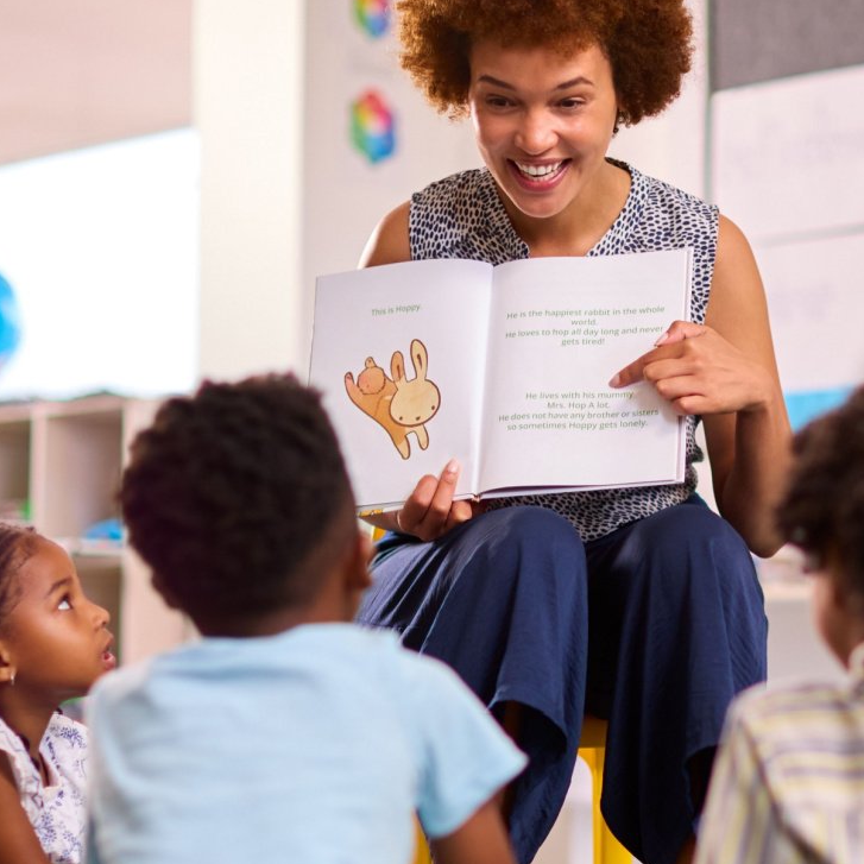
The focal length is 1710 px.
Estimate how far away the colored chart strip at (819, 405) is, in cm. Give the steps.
Opposite edges: (784, 395), (852, 390)
Real size: about 12.3 cm
Size in the image = sqrt((852 - 784)^2 + (395 - 390)^2) = 68 px
Distance from the camera = focal length * real size / size in the image = 1710 * 12.3 / 68 = 309.3 cm
